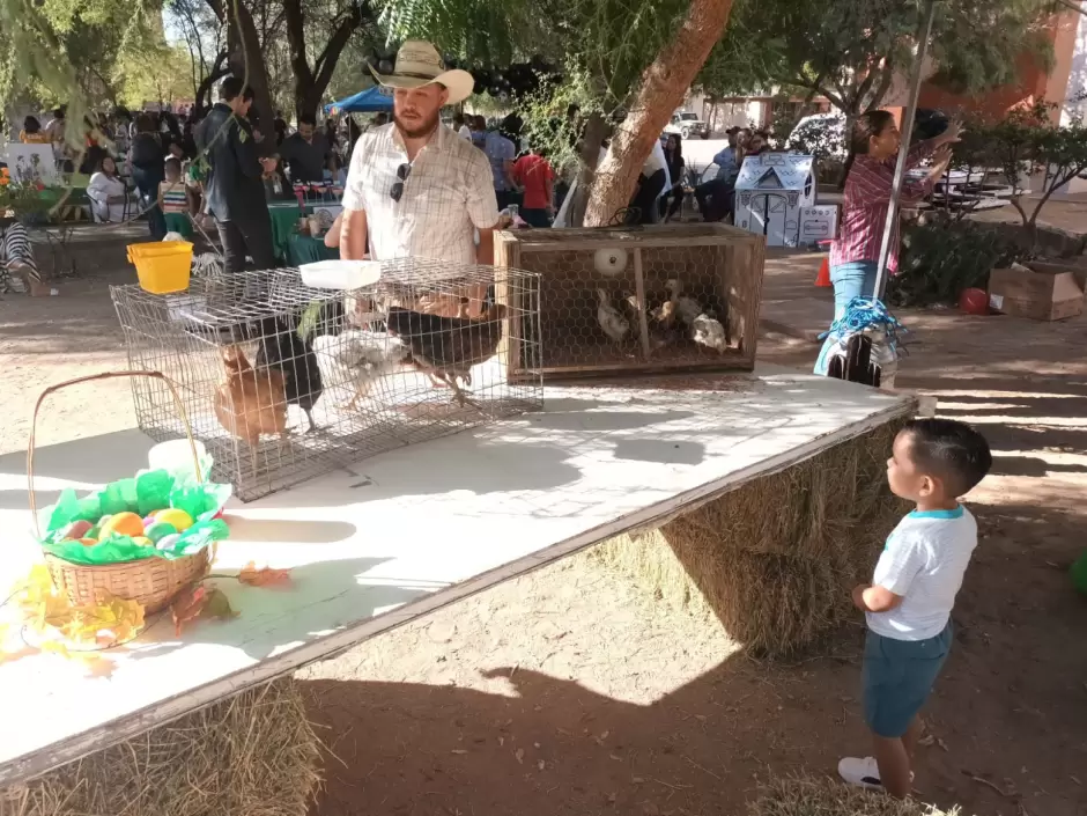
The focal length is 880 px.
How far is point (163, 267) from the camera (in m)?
1.962
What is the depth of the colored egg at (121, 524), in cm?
145.3
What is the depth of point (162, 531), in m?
1.432
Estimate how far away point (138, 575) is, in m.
1.363
